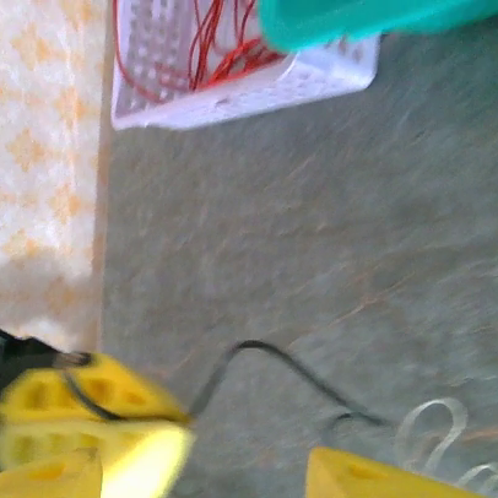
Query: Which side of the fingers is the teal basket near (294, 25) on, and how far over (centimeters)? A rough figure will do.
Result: 5 right
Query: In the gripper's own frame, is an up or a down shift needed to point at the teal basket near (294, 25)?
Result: up
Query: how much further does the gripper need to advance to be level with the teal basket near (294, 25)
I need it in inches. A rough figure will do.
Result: 8
